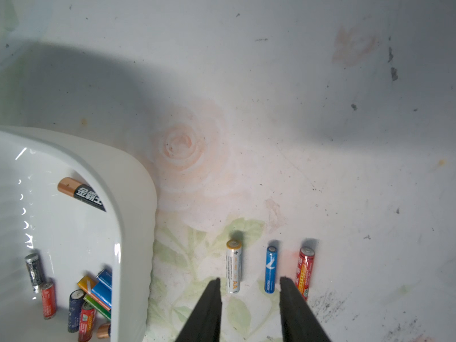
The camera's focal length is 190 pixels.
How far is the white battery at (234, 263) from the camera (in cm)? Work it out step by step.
Actual size ≈ 5.1 cm
Opposite edges: (234, 239), (234, 293)
Size in pixels = 293 - 239 = 54 px
Depth = focal length · actual size / size in pixels = 190 · 5.1 / 54 = 17.9 cm
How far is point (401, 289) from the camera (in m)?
0.183
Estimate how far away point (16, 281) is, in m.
0.211
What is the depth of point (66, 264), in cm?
21.3
